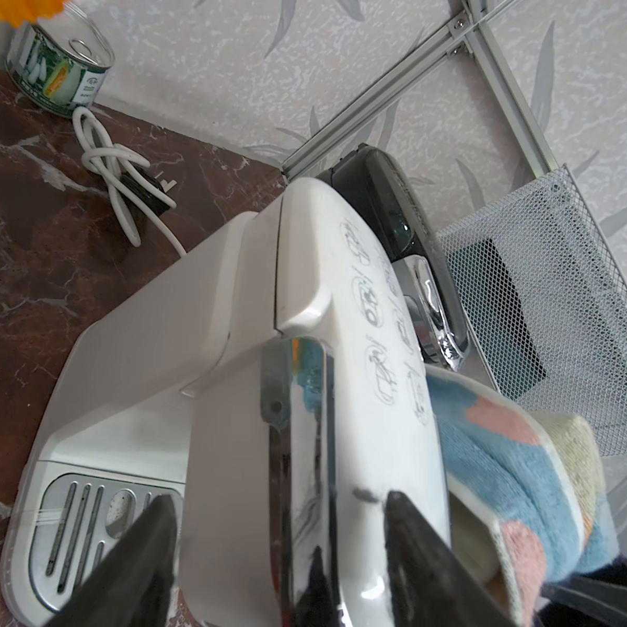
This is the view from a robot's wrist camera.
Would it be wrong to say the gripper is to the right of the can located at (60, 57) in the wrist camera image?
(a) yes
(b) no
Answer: b
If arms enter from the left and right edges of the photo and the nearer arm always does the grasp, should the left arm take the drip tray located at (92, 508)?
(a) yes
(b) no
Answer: a
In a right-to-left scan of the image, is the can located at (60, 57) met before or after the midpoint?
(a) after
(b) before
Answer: a
